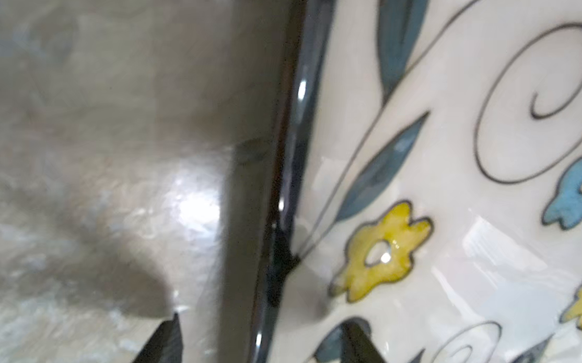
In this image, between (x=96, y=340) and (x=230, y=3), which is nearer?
(x=230, y=3)

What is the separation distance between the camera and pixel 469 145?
0.305ft

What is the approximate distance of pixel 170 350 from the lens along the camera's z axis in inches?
3.23

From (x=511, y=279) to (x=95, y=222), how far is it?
0.144m

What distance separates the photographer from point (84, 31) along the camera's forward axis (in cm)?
5.5

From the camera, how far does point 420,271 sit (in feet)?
0.387

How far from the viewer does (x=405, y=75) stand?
71 mm

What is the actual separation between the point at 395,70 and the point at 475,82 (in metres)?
0.024

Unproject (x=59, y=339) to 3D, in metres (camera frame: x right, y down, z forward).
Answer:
(-0.061, 0.039, 0.092)

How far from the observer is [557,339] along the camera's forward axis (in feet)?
0.616

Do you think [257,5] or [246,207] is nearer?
[257,5]

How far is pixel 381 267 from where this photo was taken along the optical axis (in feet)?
0.352

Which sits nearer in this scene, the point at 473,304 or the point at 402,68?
the point at 402,68

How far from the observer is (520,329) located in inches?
6.66

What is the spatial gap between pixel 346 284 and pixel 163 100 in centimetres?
6.8

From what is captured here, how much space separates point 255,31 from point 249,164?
1.15 inches

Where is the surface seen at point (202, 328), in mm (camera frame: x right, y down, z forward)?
(-28, 41, 110)

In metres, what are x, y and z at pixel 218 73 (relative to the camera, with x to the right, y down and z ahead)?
(-0.015, -0.021, 0.068)

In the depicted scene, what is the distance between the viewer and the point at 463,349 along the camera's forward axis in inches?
6.26

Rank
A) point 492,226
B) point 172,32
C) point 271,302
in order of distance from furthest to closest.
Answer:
1. point 492,226
2. point 271,302
3. point 172,32

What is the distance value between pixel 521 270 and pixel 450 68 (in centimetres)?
9.8

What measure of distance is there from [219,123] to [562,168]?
106 mm

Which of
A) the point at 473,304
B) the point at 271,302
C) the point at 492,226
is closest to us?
the point at 271,302
